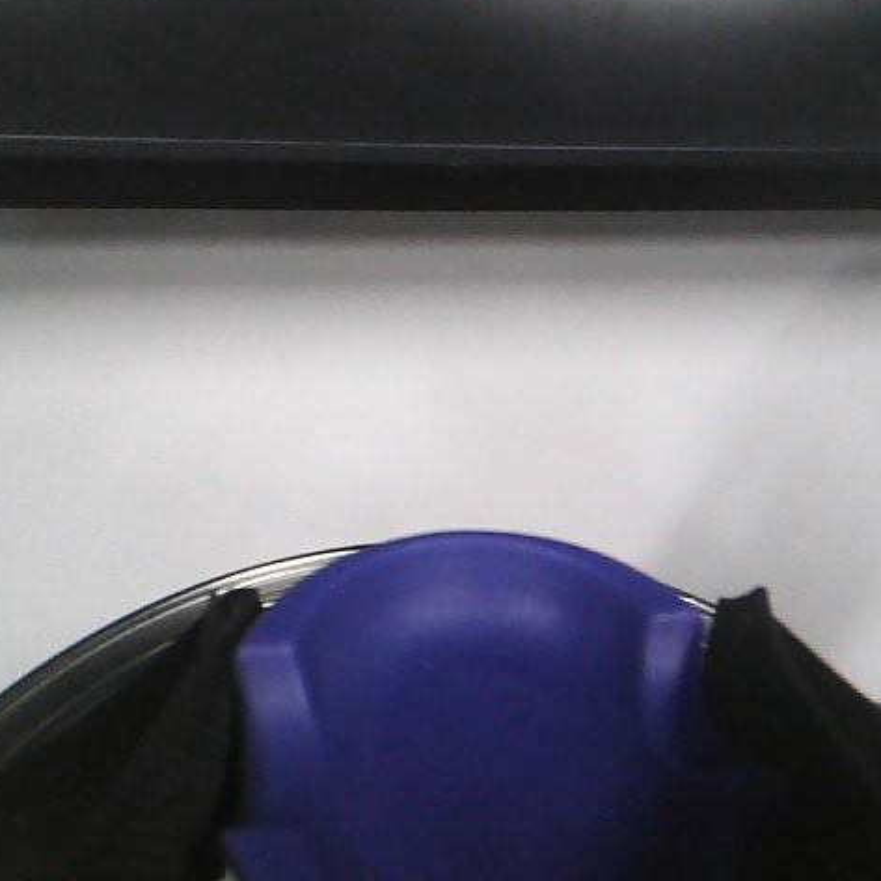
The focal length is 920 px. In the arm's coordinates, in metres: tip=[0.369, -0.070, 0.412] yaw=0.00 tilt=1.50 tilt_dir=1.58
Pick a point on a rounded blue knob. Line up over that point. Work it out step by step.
Rounded blue knob: pixel (477, 716)
Spot straight below the gripper: (491, 658)
Gap right in the image ≈ -0.002 m
Gap up in the image ≈ -0.008 m
Image right, in the arm's axes = (cos(yaw), sin(yaw)) = (cos(0.00), sin(0.00)) = (1.000, 0.000)
Image up, in the arm's axes = (-sin(yaw), cos(yaw)) = (0.000, 1.000)
Move = gap right * image right + gap up * image up = -0.002 * (1.000, 0.000) + (-0.008) * (0.000, 1.000) = (-0.002, -0.008) m
New position = tip + move = (0.369, -0.070) + (-0.002, -0.008) = (0.367, -0.078) m
Length of the move = sqrt((-0.002)^2 + (-0.008)^2) = 0.008 m
Lined up before moving (within 0.02 m)? 0.008 < 0.02, so yes
